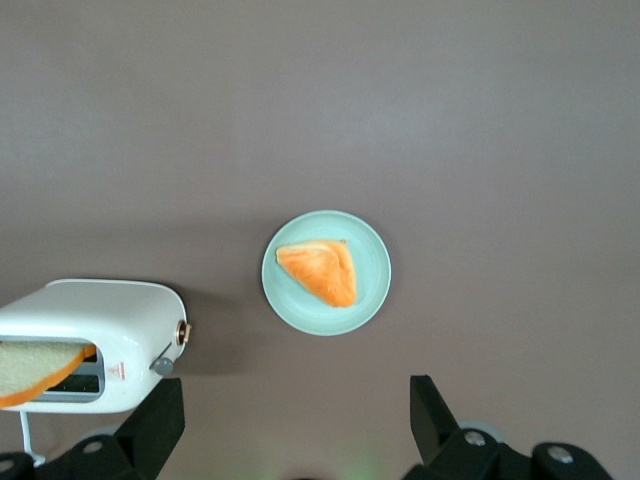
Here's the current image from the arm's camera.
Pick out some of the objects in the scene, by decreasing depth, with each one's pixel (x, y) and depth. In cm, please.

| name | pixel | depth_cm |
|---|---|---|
| light green plate | [301, 310] | 61.8 |
| bread slice | [326, 268] | 57.2 |
| white toaster | [137, 330] | 48.3 |
| bread slice | [27, 369] | 43.4 |

